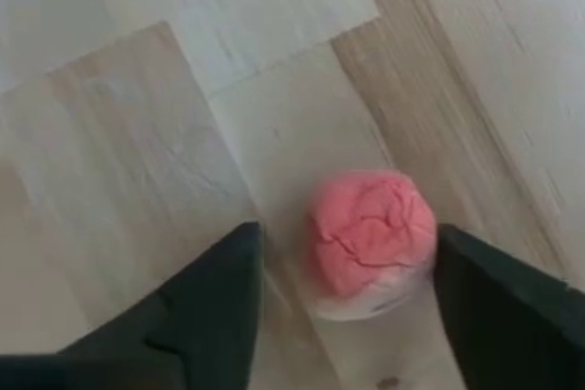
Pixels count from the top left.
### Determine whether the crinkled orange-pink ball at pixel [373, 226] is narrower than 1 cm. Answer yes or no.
no

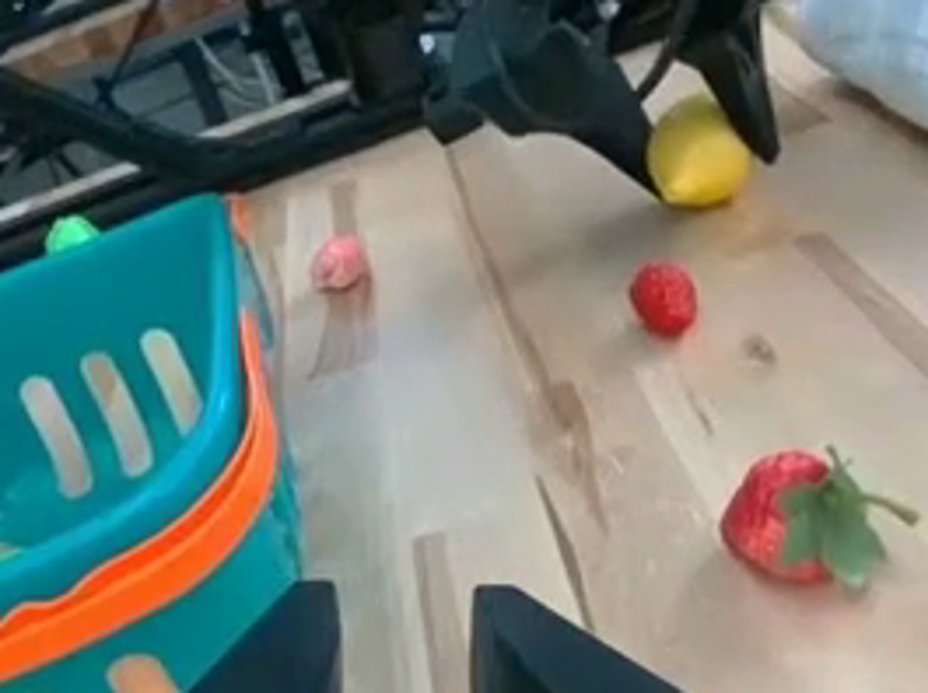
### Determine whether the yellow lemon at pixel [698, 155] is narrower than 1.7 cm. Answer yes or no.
no

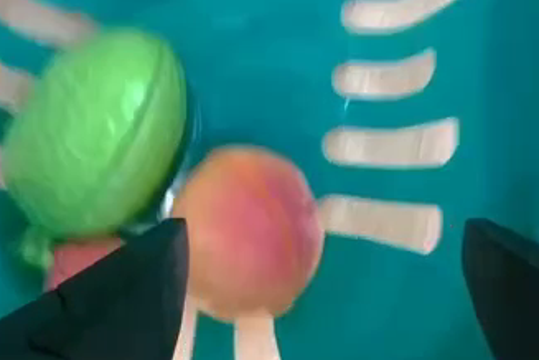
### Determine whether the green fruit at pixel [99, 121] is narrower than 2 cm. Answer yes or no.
no

